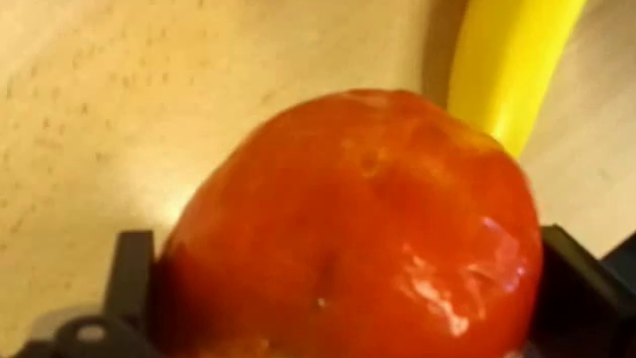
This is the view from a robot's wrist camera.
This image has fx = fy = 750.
- I'm trying to figure out if the red-orange fruit located at 349,230 or the banana located at 533,7 is closer to the camera. Which?
- The red-orange fruit
- How do the point at 635,10 and the point at 459,299 compare, which is closer to the camera?
- The point at 459,299
- Estimate how far from the lens the point at 17,18 is.
- 9.0 in
- Checking: how far is the point at 241,330 from my camera right now?
- 5.1 in
- So how far away from us is the point at 21,68 in this picture?
- 9.3 in
